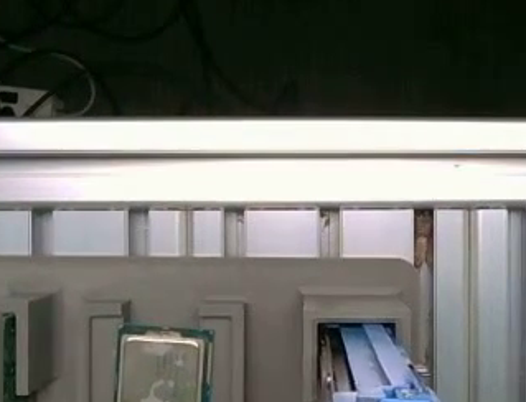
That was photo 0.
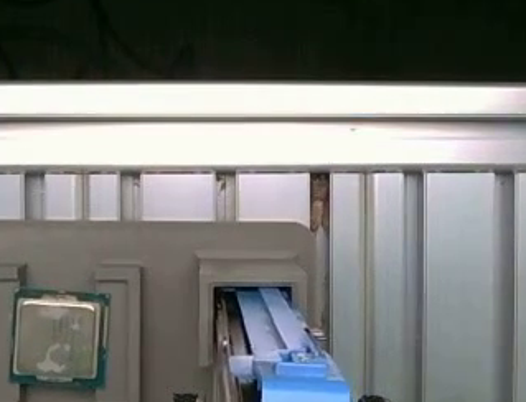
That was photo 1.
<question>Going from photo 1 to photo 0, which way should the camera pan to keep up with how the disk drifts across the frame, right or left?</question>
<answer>right</answer>
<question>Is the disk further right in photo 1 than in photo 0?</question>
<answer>no</answer>
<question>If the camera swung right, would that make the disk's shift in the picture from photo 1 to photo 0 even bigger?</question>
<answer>no</answer>
